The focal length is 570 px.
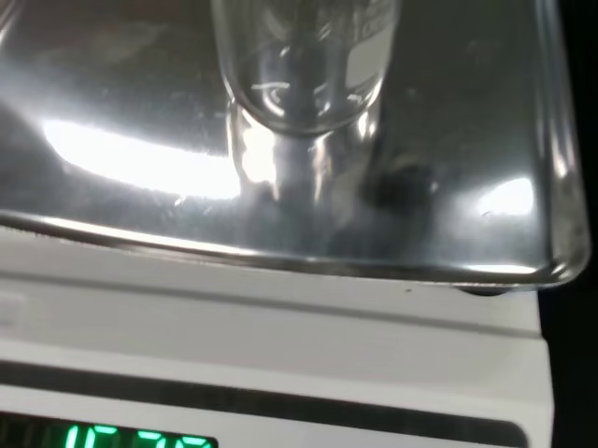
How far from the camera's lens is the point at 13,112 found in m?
0.158

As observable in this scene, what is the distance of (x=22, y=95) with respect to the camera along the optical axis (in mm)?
161

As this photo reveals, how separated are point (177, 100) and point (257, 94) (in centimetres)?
2.3

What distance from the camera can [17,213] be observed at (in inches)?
5.47

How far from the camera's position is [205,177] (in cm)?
15.3

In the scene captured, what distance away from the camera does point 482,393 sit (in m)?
0.146

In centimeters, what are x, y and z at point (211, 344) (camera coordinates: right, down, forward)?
(-2.4, 3.2, 15.2)

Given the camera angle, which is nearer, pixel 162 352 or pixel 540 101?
pixel 162 352

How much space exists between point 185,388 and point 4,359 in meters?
0.048

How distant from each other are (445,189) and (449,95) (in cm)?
3.5

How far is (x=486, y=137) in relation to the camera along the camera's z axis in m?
0.169

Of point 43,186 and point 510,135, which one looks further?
point 510,135

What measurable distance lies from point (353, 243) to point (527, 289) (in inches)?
1.87

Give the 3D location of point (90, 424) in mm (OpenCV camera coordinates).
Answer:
(-54, 51, 146)

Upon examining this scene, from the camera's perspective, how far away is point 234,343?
152 millimetres

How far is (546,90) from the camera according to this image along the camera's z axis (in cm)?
17.9

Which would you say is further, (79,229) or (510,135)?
(510,135)

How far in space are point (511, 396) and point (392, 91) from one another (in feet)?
0.307

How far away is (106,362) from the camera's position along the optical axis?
15.0 centimetres

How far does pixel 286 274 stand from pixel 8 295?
75 mm

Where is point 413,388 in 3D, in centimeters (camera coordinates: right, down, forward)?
(2.9, 4.2, 14.7)
